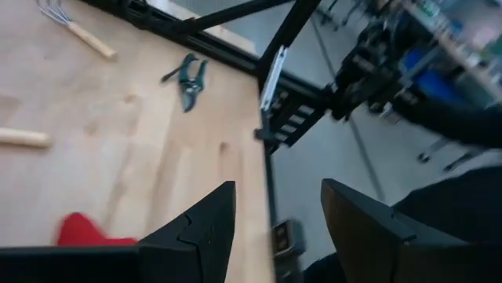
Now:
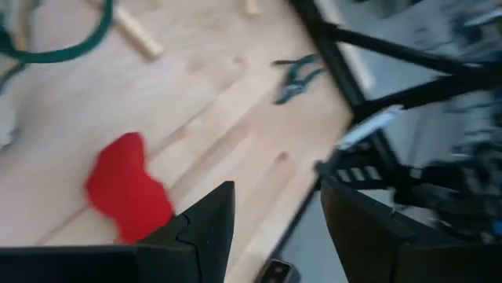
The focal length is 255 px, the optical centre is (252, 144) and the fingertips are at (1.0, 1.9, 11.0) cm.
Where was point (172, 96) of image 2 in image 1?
[89, 164]
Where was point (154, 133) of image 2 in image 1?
[96, 204]
